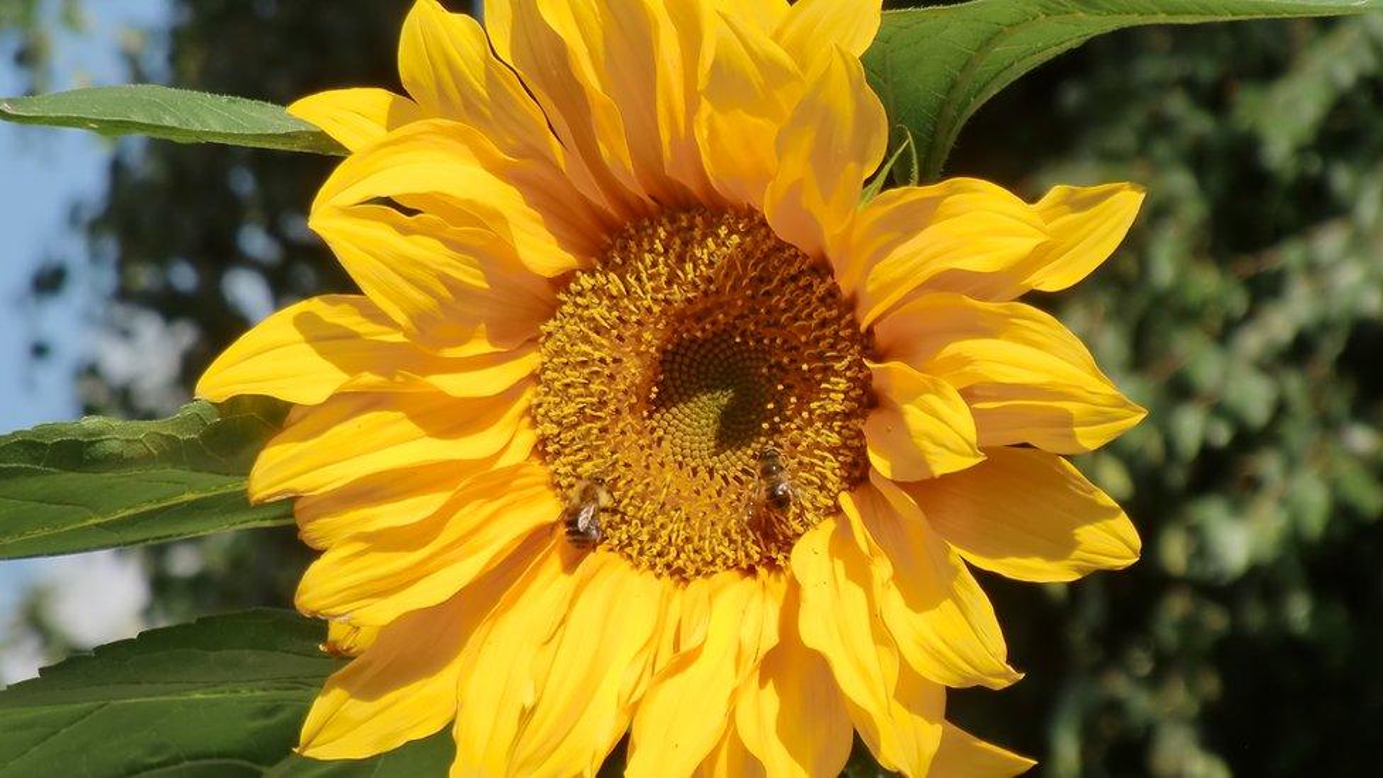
<question>Please work out how wide the flower disc is. [mm]</question>
<answer>~69 millimetres</answer>
<question>What would a ruler say the yellow petal @ (347,357) is, lengthwise? [mm]</question>
<answer>~61 millimetres</answer>
<question>How about the curled petal @ (1011,370), does it exceed 10 millimetres across?</question>
<answer>yes</answer>
<question>What's the yellow petal @ (347,357)'s width? [mm]</question>
<answer>~18 millimetres</answer>
<question>Ranking the flower disc and the curled petal @ (1011,370) by distance from the camera, which comes out farther?</question>
<answer>the flower disc</answer>
